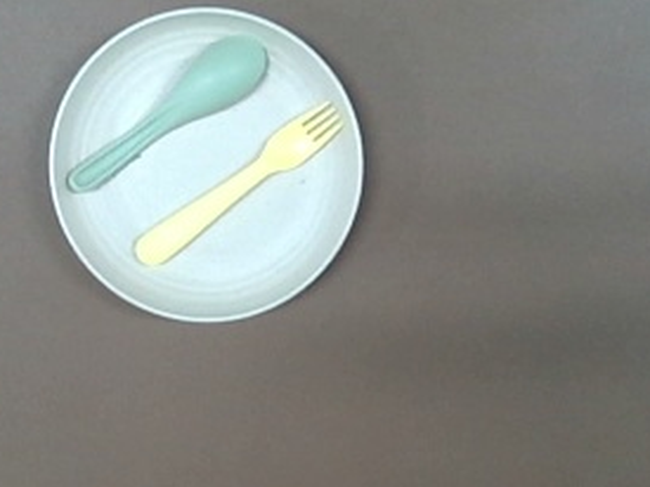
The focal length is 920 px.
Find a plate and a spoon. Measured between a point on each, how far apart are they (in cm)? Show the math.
Plate: pixel (280, 237), depth ~ 60.4 cm
Spoon: pixel (225, 72), depth ~ 57.5 cm
Gap across the image ~ 10.9 cm
Depth gap = 60.4 - 57.5 = 2.9 cm
Straight-line distance = sqrt(gap across the image**2 + depth gap**2) = sqrt(10.9**2 + 2.9**2) = 11.3 cm
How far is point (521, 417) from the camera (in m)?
0.629
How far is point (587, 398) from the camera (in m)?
0.627
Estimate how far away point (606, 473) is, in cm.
63.5
